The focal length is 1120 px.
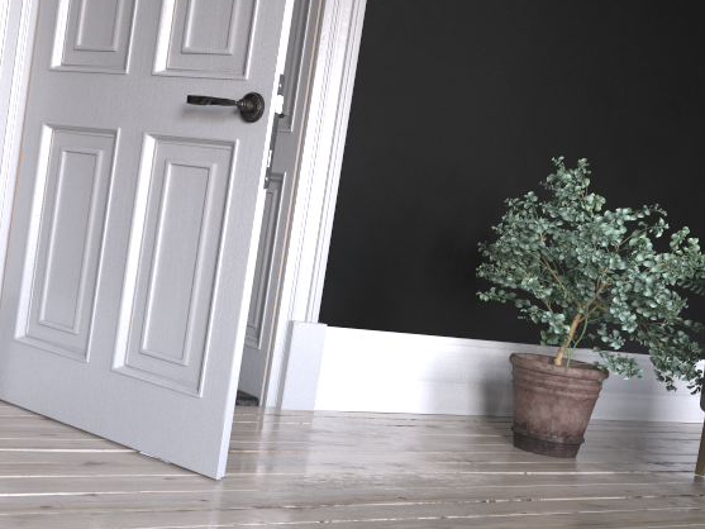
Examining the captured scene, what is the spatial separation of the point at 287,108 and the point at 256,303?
78cm

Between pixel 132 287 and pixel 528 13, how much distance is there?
7.78 feet

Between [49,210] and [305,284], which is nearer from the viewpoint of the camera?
[49,210]

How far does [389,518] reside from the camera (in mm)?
2845

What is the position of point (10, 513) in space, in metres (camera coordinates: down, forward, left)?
(0.54, 2.39, 0.74)

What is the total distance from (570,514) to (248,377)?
5.18 ft

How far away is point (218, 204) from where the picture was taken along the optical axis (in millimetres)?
3040

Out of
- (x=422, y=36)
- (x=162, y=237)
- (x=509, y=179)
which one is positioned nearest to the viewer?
(x=162, y=237)

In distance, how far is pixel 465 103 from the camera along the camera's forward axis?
15.3 ft

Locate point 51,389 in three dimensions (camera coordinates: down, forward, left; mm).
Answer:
(382, 3412, 921)

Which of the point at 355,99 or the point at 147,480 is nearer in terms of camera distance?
the point at 147,480

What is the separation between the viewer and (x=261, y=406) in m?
4.22

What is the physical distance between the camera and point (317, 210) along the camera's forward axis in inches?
168

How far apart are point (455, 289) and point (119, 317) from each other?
1.87 m

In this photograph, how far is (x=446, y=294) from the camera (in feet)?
15.5

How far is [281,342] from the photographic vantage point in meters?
4.26

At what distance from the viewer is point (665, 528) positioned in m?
3.21

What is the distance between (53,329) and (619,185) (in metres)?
2.87

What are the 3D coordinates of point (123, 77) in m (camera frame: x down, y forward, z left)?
(-0.54, 3.30, 0.67)

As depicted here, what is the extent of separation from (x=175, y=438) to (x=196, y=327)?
1.02 ft

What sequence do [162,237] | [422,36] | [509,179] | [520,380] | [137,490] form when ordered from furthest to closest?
[509,179] > [422,36] > [520,380] > [162,237] > [137,490]

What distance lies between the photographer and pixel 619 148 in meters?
5.22

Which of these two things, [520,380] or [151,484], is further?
[520,380]
